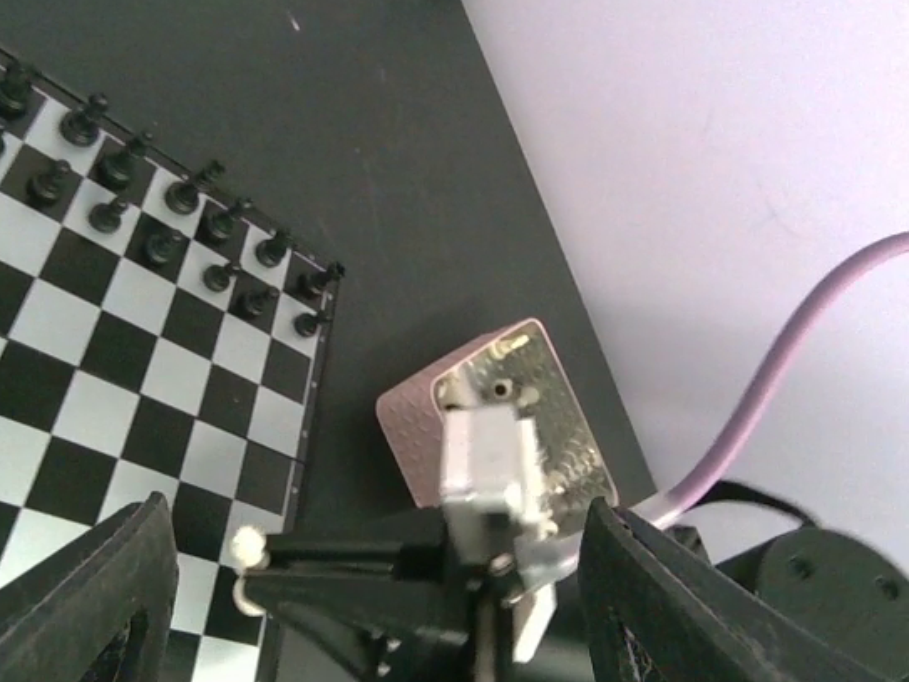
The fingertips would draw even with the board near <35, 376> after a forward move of 16.9 cm.
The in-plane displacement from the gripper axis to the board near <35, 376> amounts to 15.1 cm left and 7.6 cm down.
